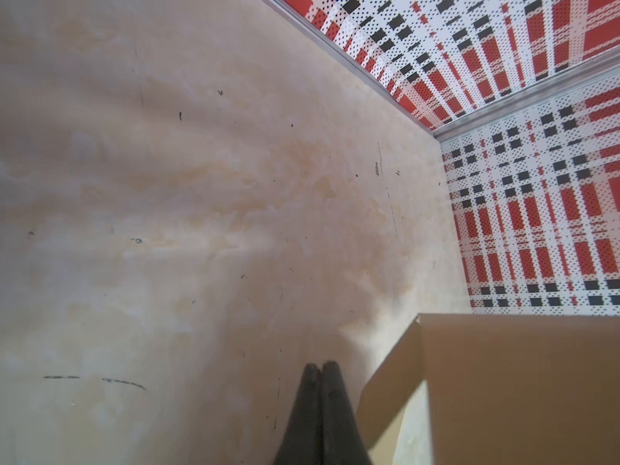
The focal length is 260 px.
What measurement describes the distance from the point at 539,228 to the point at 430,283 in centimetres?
35.6

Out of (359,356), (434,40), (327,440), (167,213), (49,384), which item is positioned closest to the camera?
(327,440)

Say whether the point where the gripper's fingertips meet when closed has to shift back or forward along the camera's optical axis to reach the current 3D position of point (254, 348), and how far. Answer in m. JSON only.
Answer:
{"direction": "forward", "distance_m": 0.120}

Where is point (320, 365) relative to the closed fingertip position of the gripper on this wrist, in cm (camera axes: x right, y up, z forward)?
(0.8, -7.4, 16.6)

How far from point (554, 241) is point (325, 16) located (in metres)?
0.67

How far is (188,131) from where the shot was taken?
209 millimetres

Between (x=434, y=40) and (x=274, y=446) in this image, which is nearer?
(x=274, y=446)

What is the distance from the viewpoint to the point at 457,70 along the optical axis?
0.53m

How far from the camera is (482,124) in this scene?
679 millimetres

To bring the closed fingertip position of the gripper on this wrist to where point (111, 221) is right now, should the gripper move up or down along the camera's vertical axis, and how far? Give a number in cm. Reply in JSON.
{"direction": "up", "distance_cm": 5.6}

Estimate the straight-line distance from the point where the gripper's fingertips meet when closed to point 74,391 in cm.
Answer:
13.6

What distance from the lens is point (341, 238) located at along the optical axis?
0.32 metres

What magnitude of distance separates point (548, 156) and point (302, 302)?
0.70 m

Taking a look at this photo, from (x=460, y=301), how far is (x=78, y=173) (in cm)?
68.2

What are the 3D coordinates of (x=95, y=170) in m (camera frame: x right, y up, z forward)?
(-0.129, 0.035, 0.164)

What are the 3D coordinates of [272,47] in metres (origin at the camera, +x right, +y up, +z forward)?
(-0.041, 0.196, 0.296)

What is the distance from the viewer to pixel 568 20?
42.9cm

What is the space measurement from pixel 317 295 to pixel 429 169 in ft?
1.55

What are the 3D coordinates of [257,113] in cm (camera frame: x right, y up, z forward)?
(-5.2, 11.0, 26.1)

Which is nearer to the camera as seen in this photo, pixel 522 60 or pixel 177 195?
pixel 177 195

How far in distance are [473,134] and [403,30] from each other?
1.325 ft

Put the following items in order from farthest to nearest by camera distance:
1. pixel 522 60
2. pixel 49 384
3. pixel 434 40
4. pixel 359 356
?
pixel 522 60
pixel 434 40
pixel 359 356
pixel 49 384

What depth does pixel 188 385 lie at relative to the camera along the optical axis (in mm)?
178

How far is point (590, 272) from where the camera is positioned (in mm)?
544

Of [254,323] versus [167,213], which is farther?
[254,323]

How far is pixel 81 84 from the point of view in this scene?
16.6cm

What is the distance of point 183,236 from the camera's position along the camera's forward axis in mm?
192
